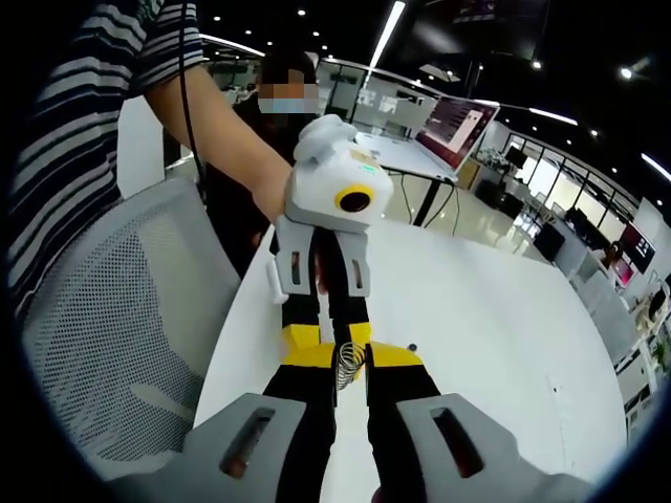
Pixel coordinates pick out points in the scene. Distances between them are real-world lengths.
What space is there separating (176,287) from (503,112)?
263.73 inches

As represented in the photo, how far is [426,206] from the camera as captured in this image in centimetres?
79.8

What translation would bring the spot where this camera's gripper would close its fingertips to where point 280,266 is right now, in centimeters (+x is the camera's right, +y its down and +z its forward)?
(-5.0, -4.8, 3.2)

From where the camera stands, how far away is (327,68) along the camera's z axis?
4.269 metres

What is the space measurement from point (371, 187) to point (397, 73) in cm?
612.3

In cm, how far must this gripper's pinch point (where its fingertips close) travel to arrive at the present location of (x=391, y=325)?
19.7

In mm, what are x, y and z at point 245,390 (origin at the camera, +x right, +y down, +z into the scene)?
(-104, 151, 183)

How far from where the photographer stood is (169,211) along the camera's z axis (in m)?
0.179

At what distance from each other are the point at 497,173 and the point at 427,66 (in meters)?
3.213

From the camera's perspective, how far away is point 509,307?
39.4cm

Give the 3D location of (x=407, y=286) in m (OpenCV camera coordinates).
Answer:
(0.112, 0.068, 0.379)

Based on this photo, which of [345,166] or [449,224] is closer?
[345,166]

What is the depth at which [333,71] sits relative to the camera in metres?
4.305

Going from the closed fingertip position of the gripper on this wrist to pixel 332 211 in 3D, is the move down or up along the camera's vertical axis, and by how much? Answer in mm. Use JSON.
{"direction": "up", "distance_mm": 89}

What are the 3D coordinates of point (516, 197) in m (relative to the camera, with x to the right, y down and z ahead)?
(3.972, -1.165, 3.898)

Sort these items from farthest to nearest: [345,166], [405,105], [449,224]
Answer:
1. [405,105]
2. [449,224]
3. [345,166]

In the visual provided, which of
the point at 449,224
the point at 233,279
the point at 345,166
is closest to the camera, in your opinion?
the point at 345,166

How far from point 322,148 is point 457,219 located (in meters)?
3.324

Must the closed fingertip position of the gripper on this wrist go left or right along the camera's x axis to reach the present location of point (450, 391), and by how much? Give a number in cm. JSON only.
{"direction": "right", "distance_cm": 13.8}

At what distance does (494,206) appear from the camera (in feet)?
14.019

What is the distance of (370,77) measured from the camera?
4.291m

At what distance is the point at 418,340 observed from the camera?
0.952 feet

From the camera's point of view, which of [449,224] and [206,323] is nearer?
[206,323]

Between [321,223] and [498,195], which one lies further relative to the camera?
[498,195]

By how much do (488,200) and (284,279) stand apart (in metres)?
5.499

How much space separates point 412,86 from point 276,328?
6.128m

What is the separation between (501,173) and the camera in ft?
13.010
